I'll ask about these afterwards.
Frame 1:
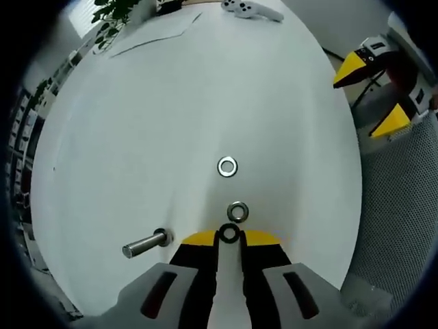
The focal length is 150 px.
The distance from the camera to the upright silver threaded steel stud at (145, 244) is 82 mm.
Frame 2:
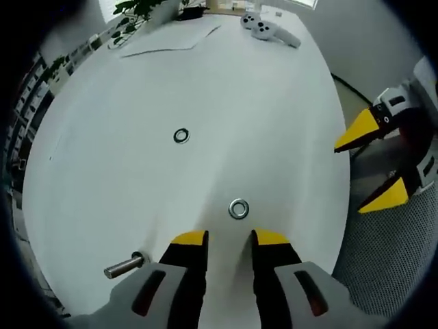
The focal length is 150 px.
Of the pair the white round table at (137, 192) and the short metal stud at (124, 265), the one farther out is the white round table.
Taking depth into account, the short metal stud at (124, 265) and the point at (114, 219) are 65 mm apart.
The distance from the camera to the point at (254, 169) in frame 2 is 148 mm.
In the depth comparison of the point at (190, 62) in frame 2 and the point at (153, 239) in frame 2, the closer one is the point at (153, 239) in frame 2.
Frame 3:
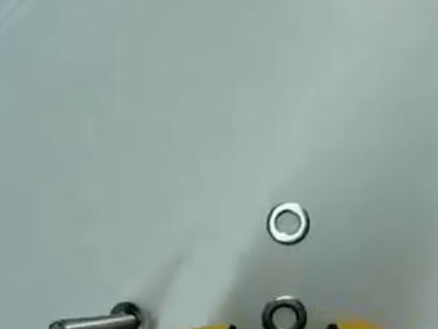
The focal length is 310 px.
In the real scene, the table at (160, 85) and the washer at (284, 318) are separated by 144 mm, point to point.
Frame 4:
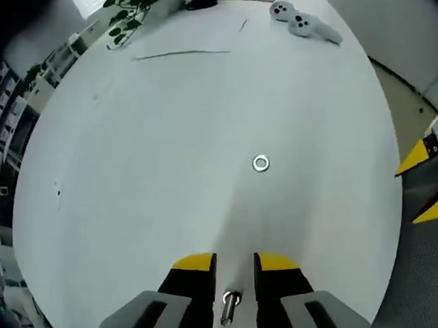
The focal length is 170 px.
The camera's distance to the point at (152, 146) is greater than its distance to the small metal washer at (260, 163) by 32 mm.
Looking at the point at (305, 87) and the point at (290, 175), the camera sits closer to the point at (290, 175).
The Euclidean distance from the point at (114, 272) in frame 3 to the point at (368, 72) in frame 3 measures 180 mm.
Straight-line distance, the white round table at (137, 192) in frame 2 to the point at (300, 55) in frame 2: 423 mm.
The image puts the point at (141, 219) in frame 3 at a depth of 147 mm.
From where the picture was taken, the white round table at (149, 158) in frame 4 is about 215 mm away.
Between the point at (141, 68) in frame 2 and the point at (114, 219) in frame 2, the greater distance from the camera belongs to the point at (141, 68) in frame 2.
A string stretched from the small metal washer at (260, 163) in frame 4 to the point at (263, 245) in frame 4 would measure 91 mm.
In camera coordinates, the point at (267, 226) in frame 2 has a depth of 130 mm.
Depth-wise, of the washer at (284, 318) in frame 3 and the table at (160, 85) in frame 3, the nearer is the washer.
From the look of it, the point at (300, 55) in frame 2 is 241 mm from the camera.
